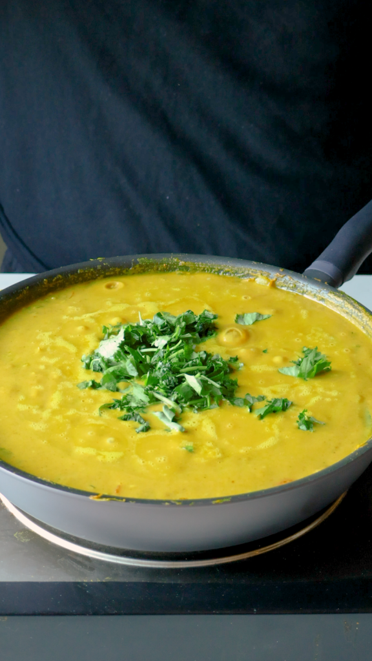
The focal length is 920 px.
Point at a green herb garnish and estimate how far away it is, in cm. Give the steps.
Pixel: (163, 366)
Opposite edges: (84, 365), (238, 368)
Span in the image = sqrt((238 - 84)^2 + (368 - 365)^2) = 154 px
Physical span: about 11.0 cm
Distance = focal length * physical span / span in the image = 920 * 11.0 / 154 = 65.7 cm
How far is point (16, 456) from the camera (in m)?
0.59
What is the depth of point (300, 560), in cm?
58.0
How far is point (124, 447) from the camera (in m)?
0.60
